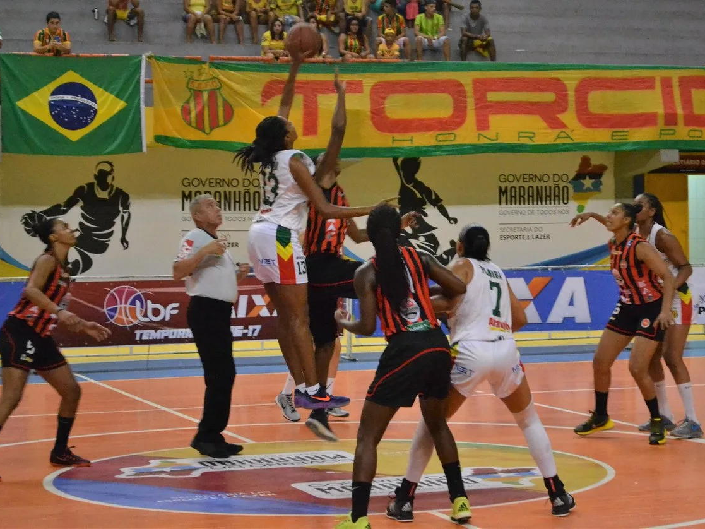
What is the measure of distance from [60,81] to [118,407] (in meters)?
7.22

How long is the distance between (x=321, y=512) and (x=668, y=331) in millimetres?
4207

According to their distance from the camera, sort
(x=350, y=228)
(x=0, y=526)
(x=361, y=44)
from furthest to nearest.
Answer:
(x=361, y=44) > (x=350, y=228) > (x=0, y=526)

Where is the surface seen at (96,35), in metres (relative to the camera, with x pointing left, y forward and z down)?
(5.05, 18.86, -4.52)

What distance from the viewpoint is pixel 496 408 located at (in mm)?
10517

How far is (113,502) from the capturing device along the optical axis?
20.7 ft

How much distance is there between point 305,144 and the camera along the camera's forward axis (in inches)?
675

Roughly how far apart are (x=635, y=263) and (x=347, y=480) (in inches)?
126

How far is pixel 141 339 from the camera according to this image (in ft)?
47.2

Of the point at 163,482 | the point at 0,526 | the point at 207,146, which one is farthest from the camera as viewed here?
the point at 207,146

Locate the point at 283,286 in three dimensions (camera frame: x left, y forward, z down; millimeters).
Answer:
(530, 7372, 168)

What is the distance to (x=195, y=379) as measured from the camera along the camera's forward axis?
13.3 metres

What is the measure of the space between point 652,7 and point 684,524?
1930 cm

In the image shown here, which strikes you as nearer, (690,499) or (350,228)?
(690,499)

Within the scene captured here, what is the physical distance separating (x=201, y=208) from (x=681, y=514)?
431 cm

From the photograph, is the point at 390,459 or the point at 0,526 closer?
the point at 0,526

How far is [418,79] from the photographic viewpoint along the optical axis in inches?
698

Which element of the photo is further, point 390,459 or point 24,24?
point 24,24

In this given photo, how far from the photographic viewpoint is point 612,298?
1591 cm

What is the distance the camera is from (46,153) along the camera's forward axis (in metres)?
16.0

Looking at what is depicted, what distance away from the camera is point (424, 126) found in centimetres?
1782

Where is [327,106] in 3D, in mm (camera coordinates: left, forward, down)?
(456, 17270, -2857)

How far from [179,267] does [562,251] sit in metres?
14.8
